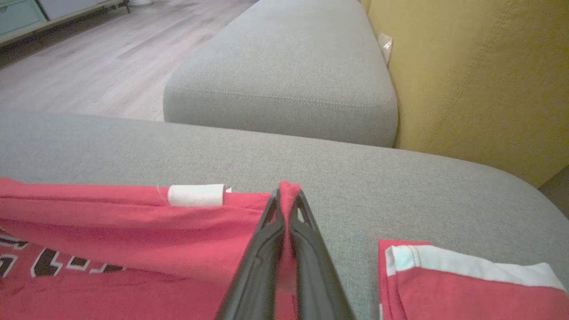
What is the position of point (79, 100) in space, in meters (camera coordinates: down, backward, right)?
(-0.401, -1.093, -1.065)

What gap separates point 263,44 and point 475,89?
0.480 metres

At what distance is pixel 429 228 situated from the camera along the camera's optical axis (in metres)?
0.215

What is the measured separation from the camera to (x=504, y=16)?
0.869ft

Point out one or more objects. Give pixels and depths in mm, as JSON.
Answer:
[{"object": "folded red garment", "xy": [467, 284], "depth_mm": 140}]

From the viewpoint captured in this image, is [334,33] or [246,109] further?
[334,33]

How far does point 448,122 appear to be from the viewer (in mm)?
381

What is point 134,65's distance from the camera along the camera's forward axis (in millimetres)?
1375

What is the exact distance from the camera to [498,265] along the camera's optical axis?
0.158m

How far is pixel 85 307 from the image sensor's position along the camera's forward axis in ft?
0.484

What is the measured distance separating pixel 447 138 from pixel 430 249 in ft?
1.132

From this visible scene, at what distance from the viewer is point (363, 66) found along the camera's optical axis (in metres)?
0.531

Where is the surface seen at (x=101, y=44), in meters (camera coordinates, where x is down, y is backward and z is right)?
(-1.052, -1.655, -1.449)

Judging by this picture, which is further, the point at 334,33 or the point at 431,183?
the point at 334,33

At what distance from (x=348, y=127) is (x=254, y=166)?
0.926ft

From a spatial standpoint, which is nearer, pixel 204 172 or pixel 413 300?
pixel 413 300

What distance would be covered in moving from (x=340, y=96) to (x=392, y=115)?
0.122 m

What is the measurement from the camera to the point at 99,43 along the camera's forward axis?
165.5cm
